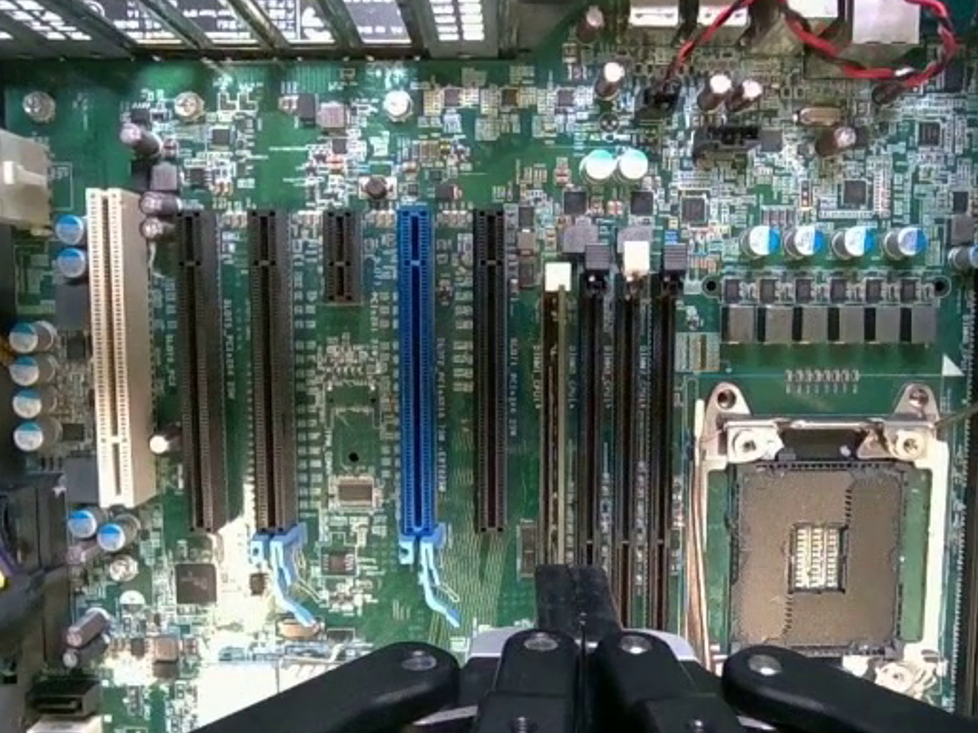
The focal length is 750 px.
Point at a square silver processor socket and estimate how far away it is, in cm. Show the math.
Pixel: (828, 540)
Opposite edges: (726, 530), (944, 530)
Span in pixels = 944 − 726 = 218 px
Real span ≈ 6.5 cm
Distance = focal length × real span ÷ span in pixels = 750 × 6.5 ÷ 218 = 22.4 cm
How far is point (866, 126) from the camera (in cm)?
20.8
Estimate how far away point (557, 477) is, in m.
0.21
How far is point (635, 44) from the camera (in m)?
0.20
